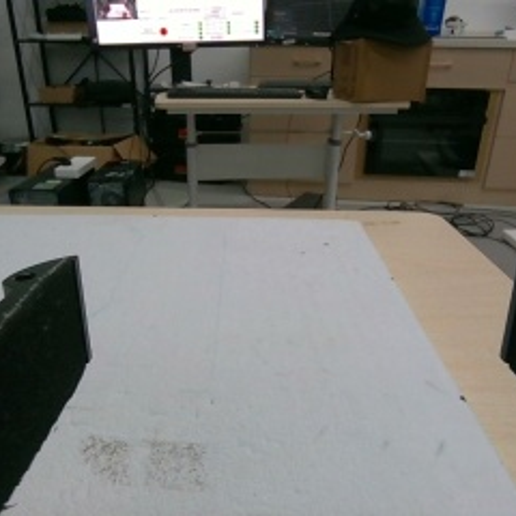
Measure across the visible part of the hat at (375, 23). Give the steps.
Actual size ~ 24.3 cm
Edge pixels: (340, 23), (420, 23)
Apparent size = 420 - 340 = 80 px
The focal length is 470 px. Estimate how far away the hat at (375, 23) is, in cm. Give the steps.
Distance from the camera = focal length * actual size / apparent size = 470 * 24.3 / 80 = 142.8 cm
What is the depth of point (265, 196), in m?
2.803
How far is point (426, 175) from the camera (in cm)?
266.4
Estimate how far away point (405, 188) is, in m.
2.700
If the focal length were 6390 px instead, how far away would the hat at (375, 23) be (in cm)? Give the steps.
Distance from the camera = focal length * actual size / apparent size = 6390 * 24.3 / 80 = 1941.0 cm
